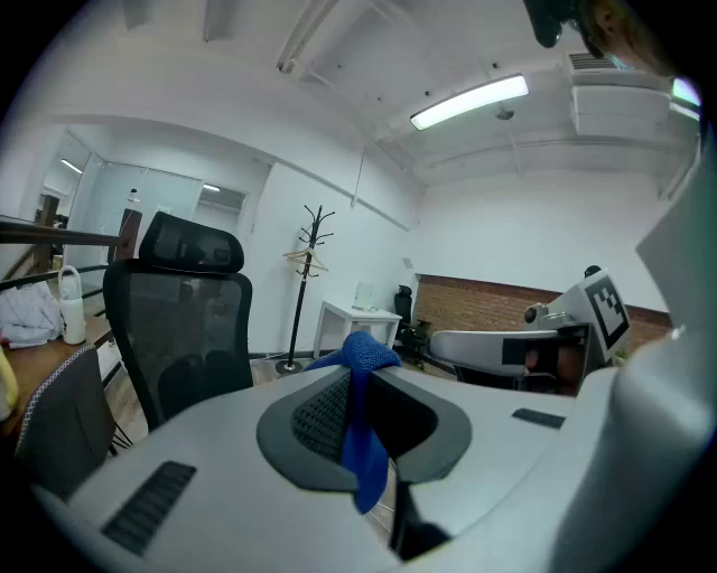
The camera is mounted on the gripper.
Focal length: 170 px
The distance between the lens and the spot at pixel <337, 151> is 1.8 metres.
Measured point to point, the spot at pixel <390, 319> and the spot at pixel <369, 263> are 0.9 metres apart.
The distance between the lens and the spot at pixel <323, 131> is 1.6 metres.
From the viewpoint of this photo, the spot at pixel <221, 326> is 0.5 metres away.
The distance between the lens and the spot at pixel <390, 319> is 2.0 metres.
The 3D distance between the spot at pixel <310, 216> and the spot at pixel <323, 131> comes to 1.1 metres.
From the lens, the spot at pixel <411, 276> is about 2.9 metres away.
